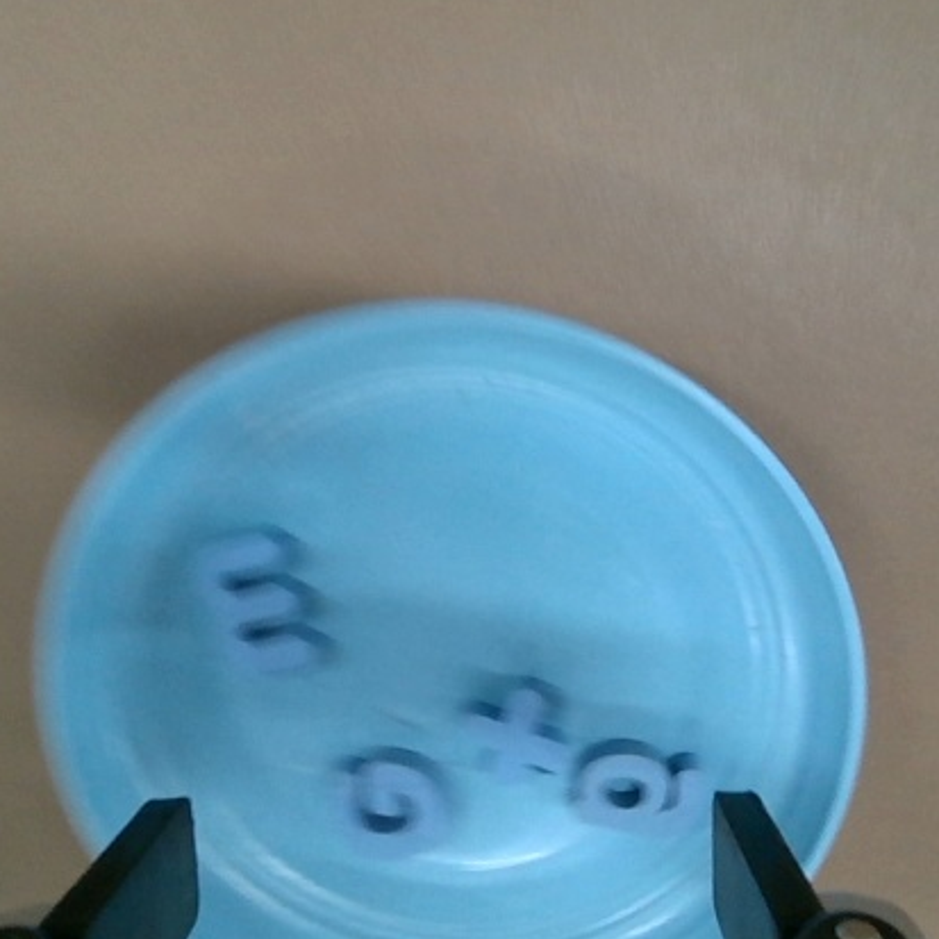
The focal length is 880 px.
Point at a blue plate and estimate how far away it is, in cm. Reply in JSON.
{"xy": [433, 590], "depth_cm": 22.3}
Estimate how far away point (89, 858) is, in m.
0.252
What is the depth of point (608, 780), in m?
0.233
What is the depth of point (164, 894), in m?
0.136
